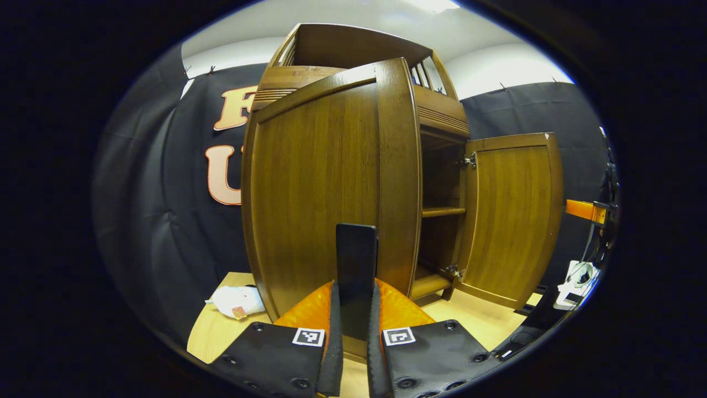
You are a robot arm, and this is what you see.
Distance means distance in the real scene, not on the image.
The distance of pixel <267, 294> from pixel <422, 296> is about 42 centimeters.
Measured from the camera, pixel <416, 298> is 42 centimeters away.
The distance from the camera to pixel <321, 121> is 18 centimeters.
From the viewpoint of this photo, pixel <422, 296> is 43 centimeters away.
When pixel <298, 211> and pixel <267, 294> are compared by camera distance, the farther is pixel <267, 294>.
